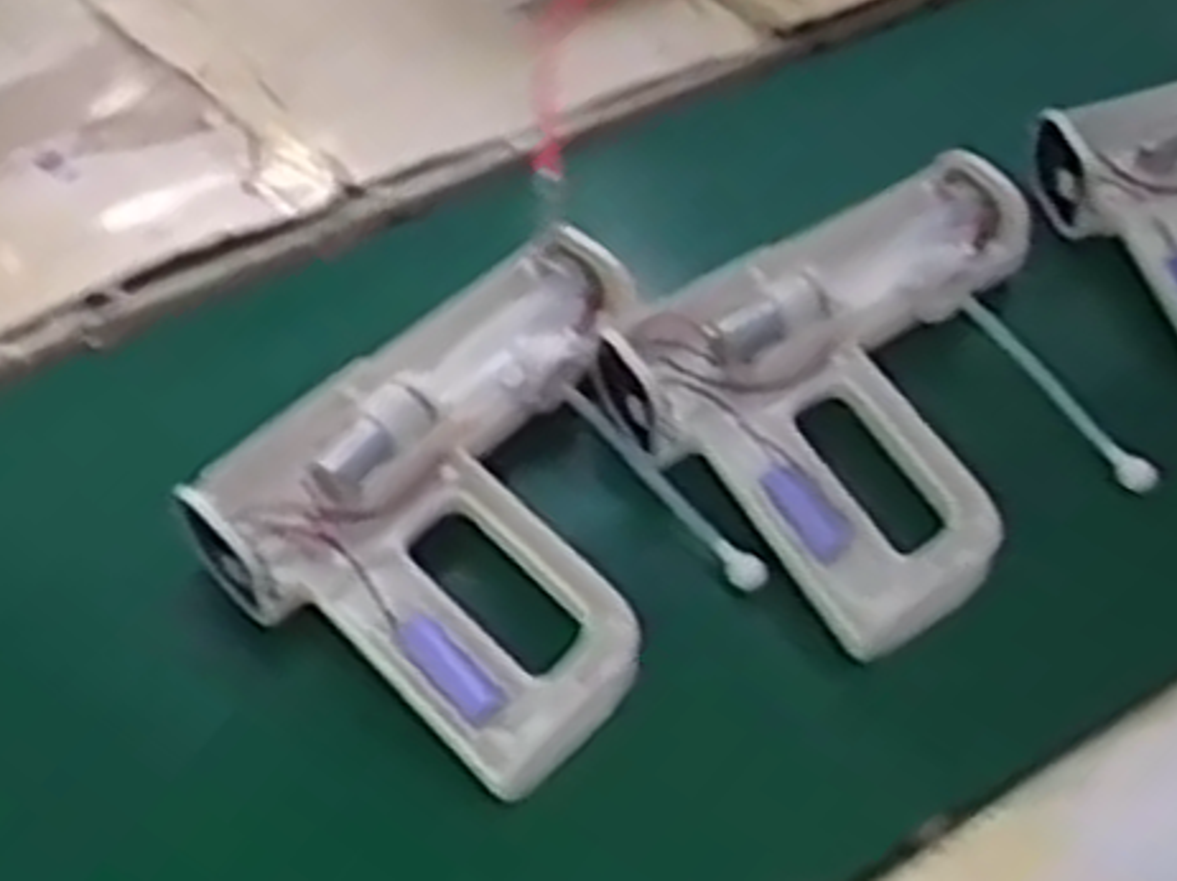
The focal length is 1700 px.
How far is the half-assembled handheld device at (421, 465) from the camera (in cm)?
69.5
